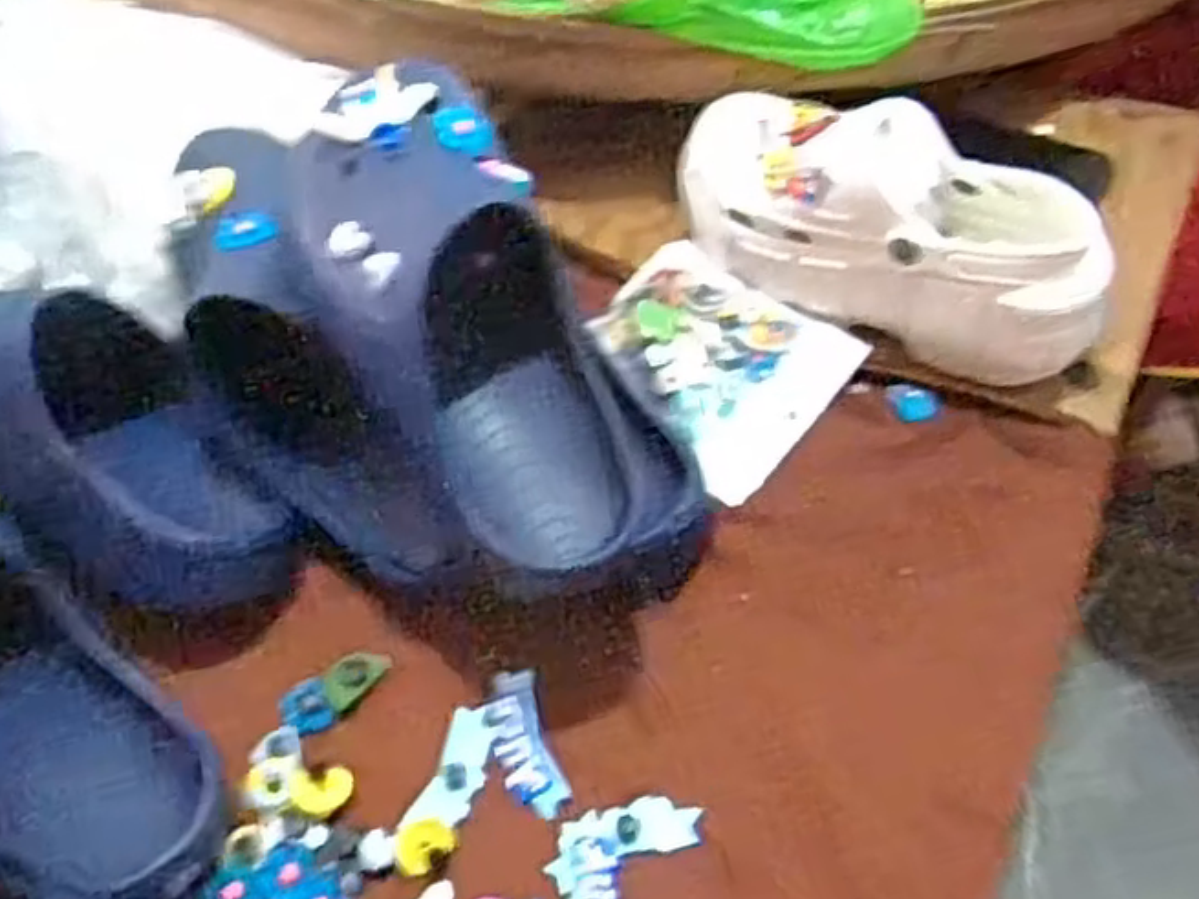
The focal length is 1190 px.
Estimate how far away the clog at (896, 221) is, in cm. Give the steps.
Opposite edges: (687, 131), (1104, 320)
Real span ≈ 24.5 cm
Span in the image = √((1104 - 687)² + (320 - 131)²) = 458 px
Distance from the camera = focal length · real span / span in the image = 1190 · 24.5 / 458 = 63.7 cm
